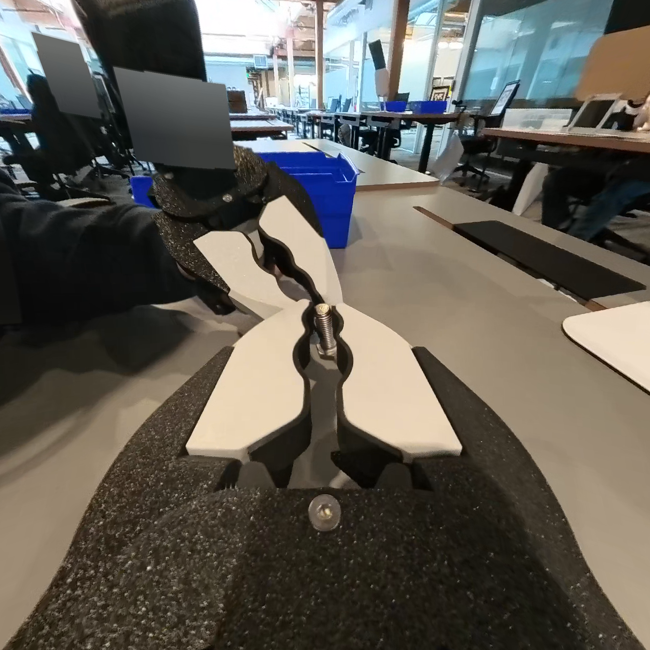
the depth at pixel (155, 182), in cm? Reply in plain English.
From the viewpoint of this photo, pixel (155, 182) is 16.9cm away.
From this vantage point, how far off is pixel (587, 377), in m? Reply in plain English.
In this image, the depth of pixel (587, 377) is roughly 0.219m.
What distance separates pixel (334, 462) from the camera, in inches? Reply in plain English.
Seen from the camera, pixel (334, 462) lies at a depth of 6.6in.
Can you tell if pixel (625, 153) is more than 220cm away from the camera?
No
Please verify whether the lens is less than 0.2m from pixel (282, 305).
Yes
